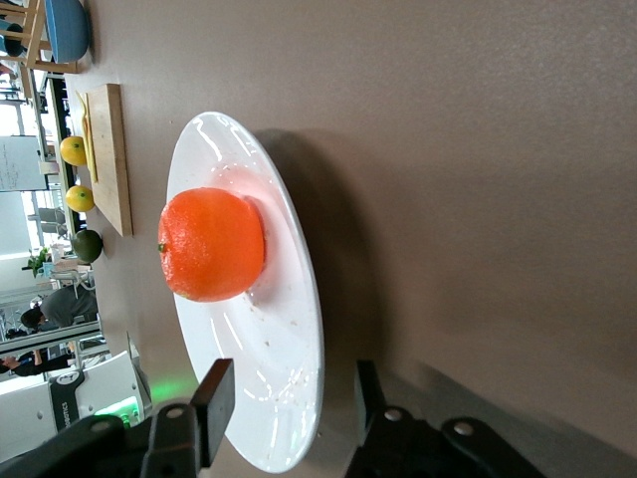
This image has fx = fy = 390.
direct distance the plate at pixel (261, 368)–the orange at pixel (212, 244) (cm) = 10.9
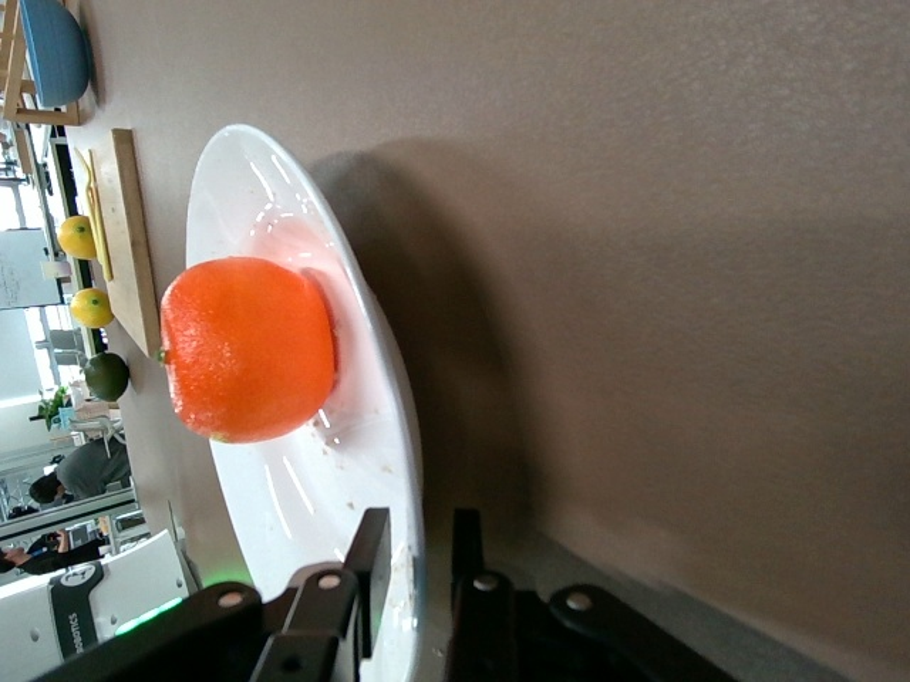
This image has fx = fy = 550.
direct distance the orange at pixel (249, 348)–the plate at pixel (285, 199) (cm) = 6.1
